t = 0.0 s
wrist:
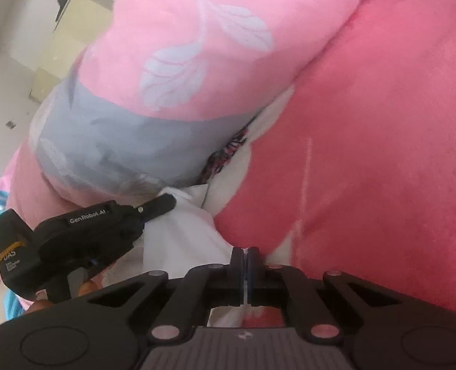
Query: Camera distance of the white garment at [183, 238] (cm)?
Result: About 21.0 centimeters from the camera.
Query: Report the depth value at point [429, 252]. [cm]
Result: That's 7.5 centimeters.
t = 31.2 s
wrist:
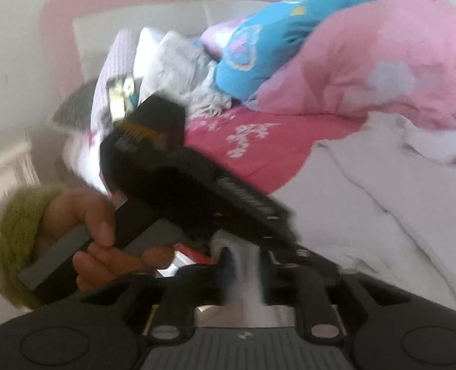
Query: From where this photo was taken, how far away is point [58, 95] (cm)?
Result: It's about 87.0 centimeters away.
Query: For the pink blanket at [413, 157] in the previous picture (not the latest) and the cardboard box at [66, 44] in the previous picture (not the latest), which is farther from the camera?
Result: The cardboard box lies farther out.
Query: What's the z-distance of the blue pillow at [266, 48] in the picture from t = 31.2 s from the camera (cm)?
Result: Somewhere near 48.5 centimeters.
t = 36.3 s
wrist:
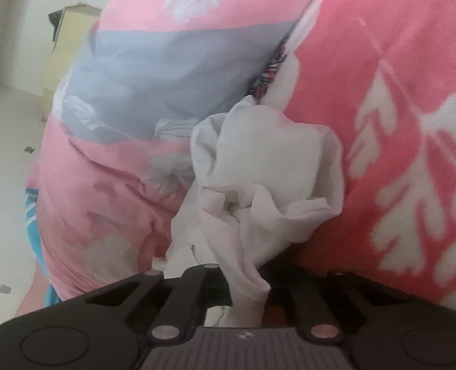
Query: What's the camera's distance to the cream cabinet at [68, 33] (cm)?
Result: It's roughly 161.9 centimeters from the lens.
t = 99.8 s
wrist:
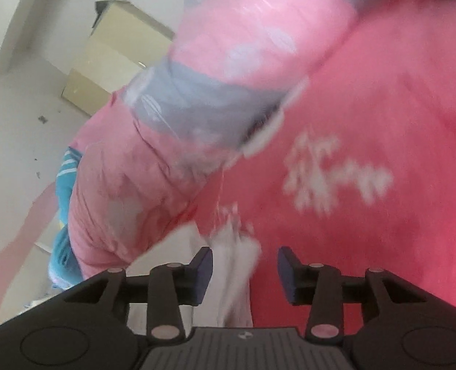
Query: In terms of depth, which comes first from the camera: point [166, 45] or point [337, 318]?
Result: The closer one is point [337, 318].
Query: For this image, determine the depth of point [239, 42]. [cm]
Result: Depth: 37.0 centimeters.
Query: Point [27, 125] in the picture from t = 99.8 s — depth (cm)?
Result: That's 171.5 centimeters.
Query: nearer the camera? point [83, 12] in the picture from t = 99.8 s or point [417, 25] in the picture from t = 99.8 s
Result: Point [417, 25] in the picture from t = 99.8 s, it seems.
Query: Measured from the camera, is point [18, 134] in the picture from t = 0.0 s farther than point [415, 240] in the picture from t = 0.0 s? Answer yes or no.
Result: Yes
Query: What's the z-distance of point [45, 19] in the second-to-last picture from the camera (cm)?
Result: Around 183.7 centimeters.
